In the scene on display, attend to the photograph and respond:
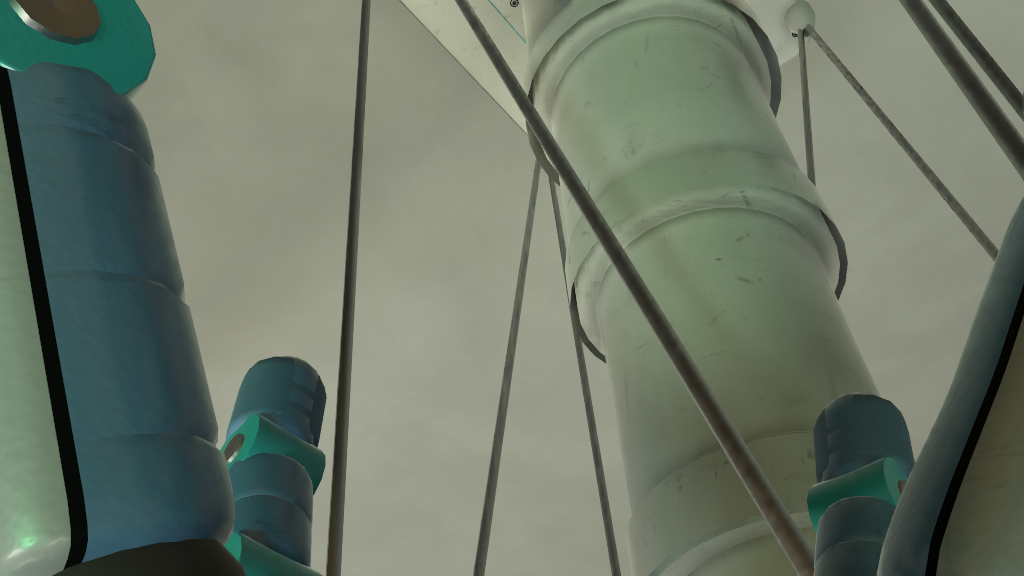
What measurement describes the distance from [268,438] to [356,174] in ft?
1.212

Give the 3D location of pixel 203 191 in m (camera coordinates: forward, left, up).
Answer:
(1.257, 0.441, 0.138)

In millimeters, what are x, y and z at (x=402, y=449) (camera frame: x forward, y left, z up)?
(1716, 214, -315)

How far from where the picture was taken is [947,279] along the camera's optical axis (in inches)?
59.34

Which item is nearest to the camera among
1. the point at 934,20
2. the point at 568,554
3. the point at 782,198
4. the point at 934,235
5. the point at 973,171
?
the point at 934,20

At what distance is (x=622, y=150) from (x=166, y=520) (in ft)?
1.438

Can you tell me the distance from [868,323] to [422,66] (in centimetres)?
93.2

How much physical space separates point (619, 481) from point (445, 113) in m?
0.972

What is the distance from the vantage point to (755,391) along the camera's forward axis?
348 mm

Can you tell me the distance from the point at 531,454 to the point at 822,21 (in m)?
0.987

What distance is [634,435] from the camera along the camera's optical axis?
0.381 meters

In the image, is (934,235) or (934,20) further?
(934,235)

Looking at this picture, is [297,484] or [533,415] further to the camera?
[533,415]

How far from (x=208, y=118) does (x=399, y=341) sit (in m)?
0.504

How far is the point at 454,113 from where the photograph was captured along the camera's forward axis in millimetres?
1202

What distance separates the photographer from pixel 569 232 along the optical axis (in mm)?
502

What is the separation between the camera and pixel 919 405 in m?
1.753

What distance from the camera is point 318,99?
1.170 m

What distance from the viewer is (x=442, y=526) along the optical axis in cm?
192.0

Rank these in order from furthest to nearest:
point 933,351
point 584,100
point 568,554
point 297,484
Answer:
point 568,554
point 933,351
point 584,100
point 297,484

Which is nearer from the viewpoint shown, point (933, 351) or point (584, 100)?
point (584, 100)

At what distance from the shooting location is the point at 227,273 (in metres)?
1.368

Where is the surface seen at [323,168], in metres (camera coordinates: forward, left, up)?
(1.247, 0.267, 0.169)
